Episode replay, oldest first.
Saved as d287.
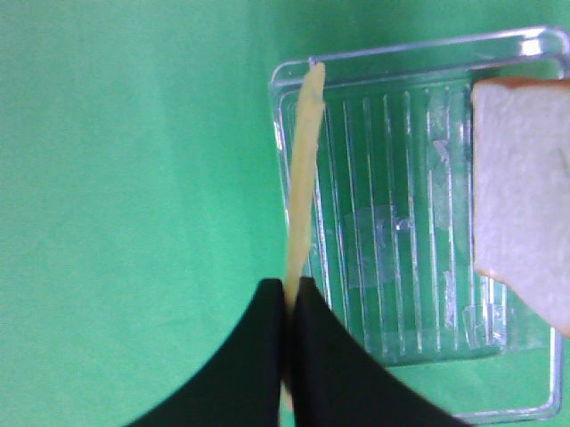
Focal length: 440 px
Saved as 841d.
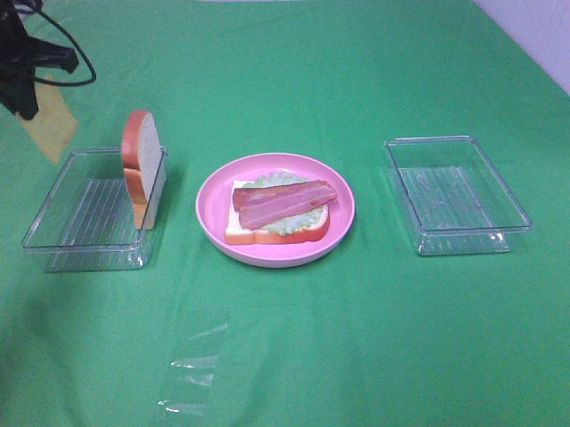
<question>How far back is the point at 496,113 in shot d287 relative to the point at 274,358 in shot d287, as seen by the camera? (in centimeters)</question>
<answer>13.7 cm.</answer>
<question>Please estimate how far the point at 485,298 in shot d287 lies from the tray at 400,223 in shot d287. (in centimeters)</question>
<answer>7.3 cm.</answer>
